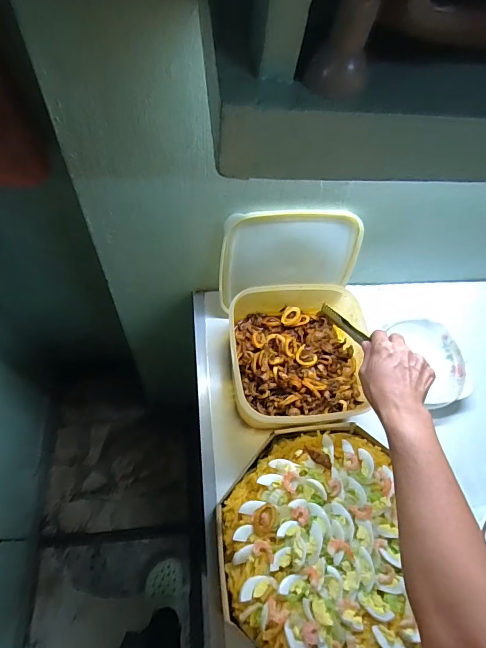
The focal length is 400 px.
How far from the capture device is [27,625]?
1.044 metres

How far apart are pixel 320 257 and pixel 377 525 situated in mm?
391

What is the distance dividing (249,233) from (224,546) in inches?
16.65

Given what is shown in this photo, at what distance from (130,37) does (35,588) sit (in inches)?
51.36

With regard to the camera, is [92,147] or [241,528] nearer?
[92,147]

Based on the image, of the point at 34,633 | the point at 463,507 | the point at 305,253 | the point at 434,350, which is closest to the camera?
the point at 463,507

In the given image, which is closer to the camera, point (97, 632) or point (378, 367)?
point (378, 367)

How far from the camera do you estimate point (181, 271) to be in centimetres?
65.0

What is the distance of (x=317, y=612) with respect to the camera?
473 mm

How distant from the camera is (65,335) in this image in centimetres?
118.6

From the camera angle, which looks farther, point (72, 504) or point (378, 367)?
point (72, 504)

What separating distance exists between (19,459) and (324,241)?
3.351ft

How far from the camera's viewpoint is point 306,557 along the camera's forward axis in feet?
1.641

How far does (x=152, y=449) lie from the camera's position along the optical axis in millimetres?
1253

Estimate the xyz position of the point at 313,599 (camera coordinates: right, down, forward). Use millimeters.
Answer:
(85, 332, 479)

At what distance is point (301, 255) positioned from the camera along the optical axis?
2.049 feet

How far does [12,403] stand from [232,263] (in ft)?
2.764

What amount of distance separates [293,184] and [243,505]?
42.9 centimetres

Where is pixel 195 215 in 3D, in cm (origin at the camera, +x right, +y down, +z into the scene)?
(-6.5, -14.9, 54.3)

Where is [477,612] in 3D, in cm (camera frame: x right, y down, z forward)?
(18.1, 22.3, 30.7)

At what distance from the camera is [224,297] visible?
0.648 meters

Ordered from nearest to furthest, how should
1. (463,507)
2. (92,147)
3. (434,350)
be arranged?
(463,507)
(92,147)
(434,350)

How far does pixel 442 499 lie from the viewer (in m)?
0.368
